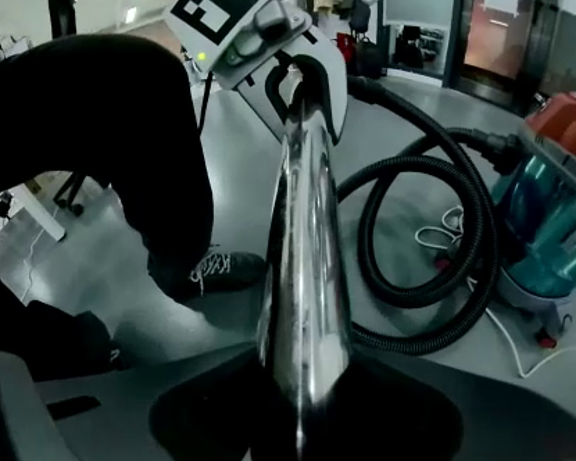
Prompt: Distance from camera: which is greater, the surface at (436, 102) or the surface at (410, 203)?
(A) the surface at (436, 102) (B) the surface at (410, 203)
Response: A

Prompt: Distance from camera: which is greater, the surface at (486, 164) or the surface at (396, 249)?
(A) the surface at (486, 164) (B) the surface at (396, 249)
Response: A

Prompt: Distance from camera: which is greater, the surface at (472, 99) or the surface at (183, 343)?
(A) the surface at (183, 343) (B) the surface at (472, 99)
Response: B

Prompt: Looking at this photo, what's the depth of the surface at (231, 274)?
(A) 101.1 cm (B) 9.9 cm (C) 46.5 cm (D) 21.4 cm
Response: C

